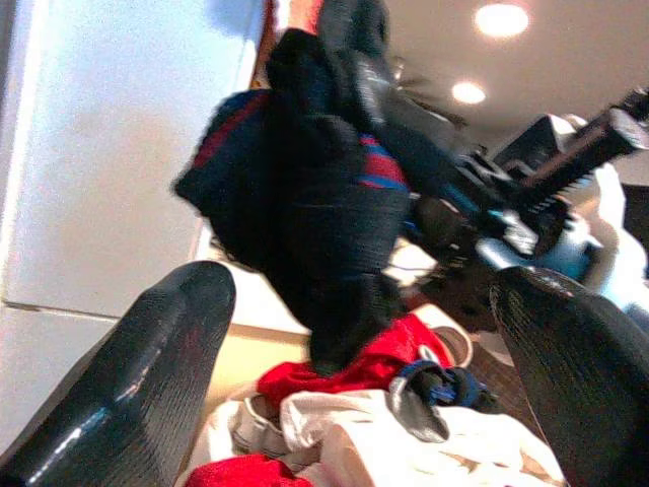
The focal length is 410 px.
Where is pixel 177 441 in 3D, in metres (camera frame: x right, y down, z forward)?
(-0.027, 0.034, 0.073)

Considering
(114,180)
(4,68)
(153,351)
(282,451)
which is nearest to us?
(153,351)

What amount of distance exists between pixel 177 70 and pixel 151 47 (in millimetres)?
23

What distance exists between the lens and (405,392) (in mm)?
413

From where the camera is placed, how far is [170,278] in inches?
3.34

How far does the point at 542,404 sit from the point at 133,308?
80 millimetres

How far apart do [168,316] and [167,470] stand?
27mm

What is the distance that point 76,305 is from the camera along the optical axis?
1.060 ft

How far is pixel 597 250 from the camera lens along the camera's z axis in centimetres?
14.6

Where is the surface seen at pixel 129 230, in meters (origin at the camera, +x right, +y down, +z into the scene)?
(-0.157, -0.013, 0.322)

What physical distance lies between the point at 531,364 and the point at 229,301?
6.7cm

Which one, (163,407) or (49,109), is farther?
(49,109)

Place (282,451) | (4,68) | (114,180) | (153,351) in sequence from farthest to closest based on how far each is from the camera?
(282,451) > (114,180) > (4,68) > (153,351)

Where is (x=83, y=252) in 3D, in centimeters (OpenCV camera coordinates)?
(-18.9, 0.4, 31.4)

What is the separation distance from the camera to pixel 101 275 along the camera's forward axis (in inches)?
12.74

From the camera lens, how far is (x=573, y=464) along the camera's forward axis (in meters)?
0.073

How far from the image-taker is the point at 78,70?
0.282m

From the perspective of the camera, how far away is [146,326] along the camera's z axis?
67 millimetres

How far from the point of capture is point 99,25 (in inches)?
11.05

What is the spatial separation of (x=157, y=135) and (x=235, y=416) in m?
0.294

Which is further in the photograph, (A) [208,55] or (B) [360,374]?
(B) [360,374]

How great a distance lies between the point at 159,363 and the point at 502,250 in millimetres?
112
